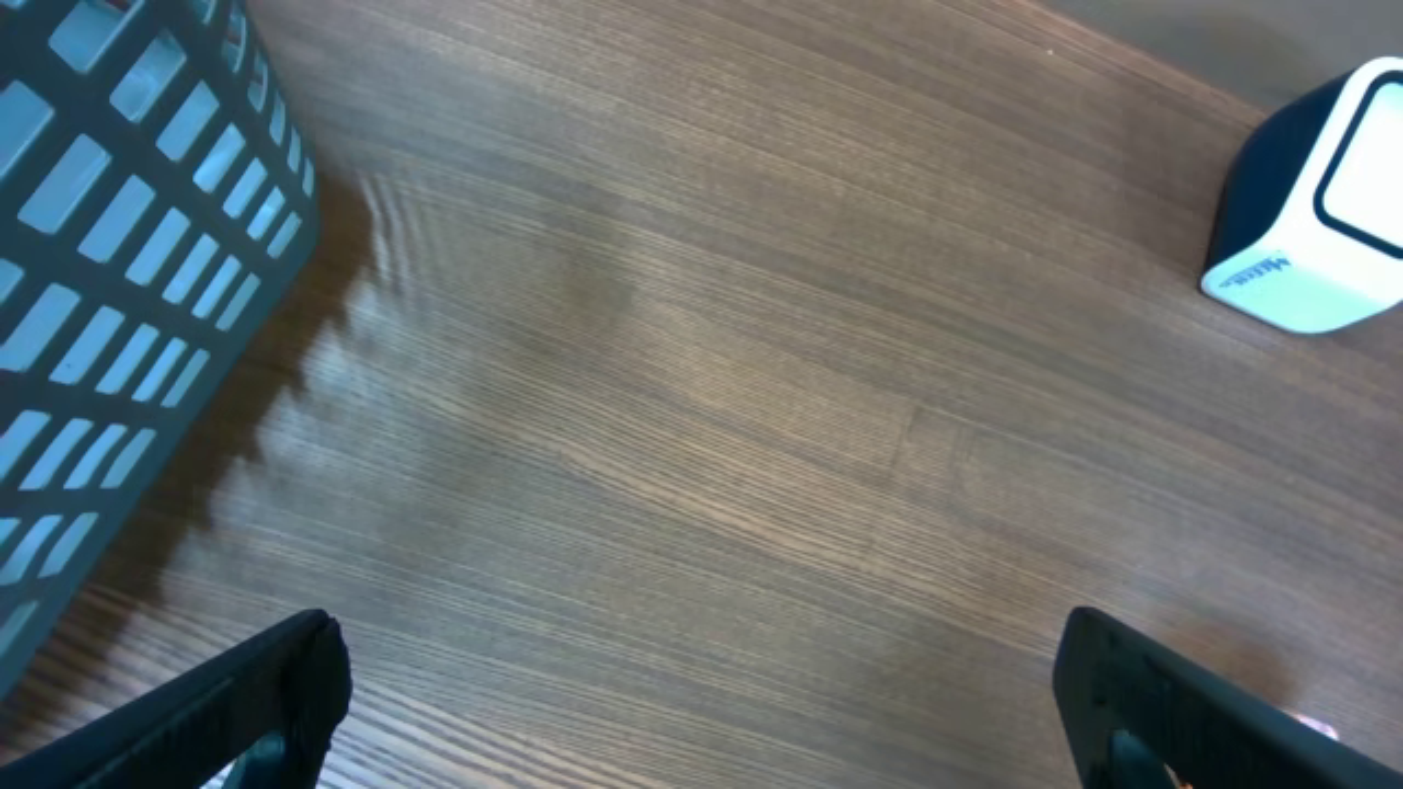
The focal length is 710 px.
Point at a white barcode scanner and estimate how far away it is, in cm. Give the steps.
Pixel: (1307, 233)
Edges: (1302, 99), (1302, 332)
Size in the image = 332 - 99 = 233 px
Physical size ~ 13.1 cm
Distance from the camera = focal length * physical size / size in the image = 710 * 13.1 / 233 = 39.9 cm
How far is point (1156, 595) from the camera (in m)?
0.387
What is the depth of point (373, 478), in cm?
33.4
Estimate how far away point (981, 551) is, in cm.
37.5
